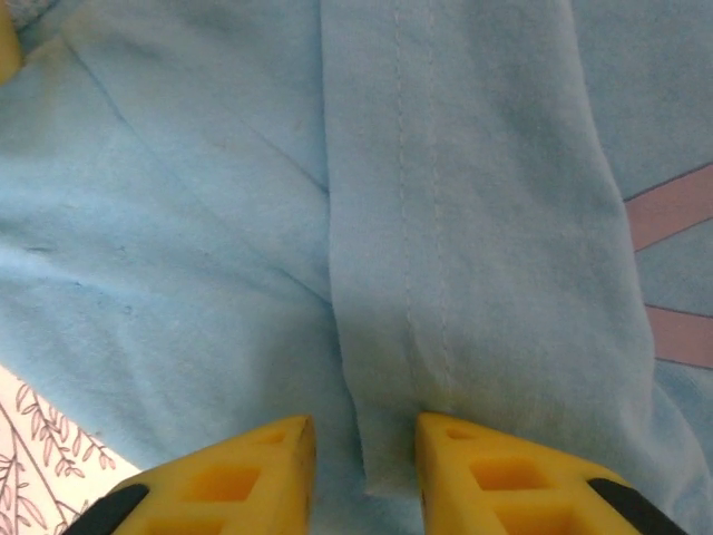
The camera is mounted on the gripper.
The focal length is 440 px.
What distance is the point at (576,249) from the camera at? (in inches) 3.6 in
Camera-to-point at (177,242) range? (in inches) 3.9 in
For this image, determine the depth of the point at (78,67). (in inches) 3.8 in
